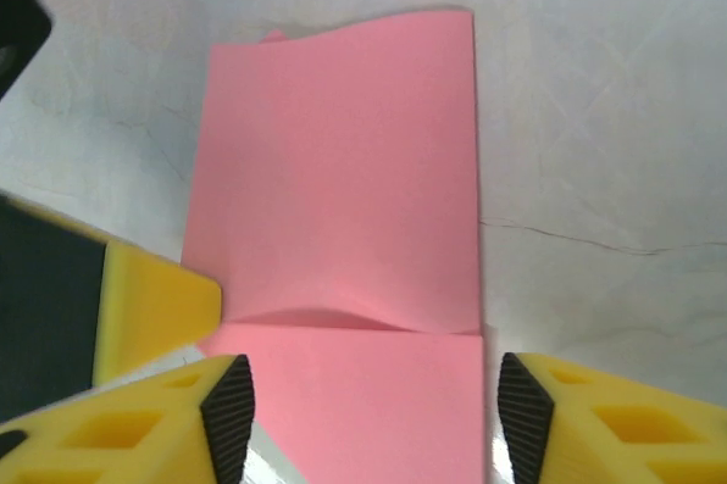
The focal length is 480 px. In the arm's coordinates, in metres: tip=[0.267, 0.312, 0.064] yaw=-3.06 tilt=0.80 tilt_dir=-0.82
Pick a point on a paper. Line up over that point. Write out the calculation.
Paper: at (349, 184)
Going straight down, the gripper lands at: (474, 341)
Offset right in the picture ≈ -0.040 m
Offset up in the picture ≈ 0.048 m
Picture right, in the arm's axes = (cos(yaw), sin(yaw)) = (cos(-3.06), sin(-3.06)) = (-0.997, -0.082)
Picture up, in the arm's axes = (-sin(yaw), cos(yaw)) = (0.082, -0.997)
Move = offset right · picture right + offset up · picture up = -0.040 · (-0.997, -0.082) + 0.048 · (0.082, -0.997) = (0.044, -0.045) m
Goal = tip + move = (0.267, 0.312) + (0.044, -0.045) = (0.311, 0.267) m
Length of the move = √(0.044² + (-0.045)²) = 0.063 m
Lined up before moving (within 0.02 m)? 0.063 ≥ 0.02, so no
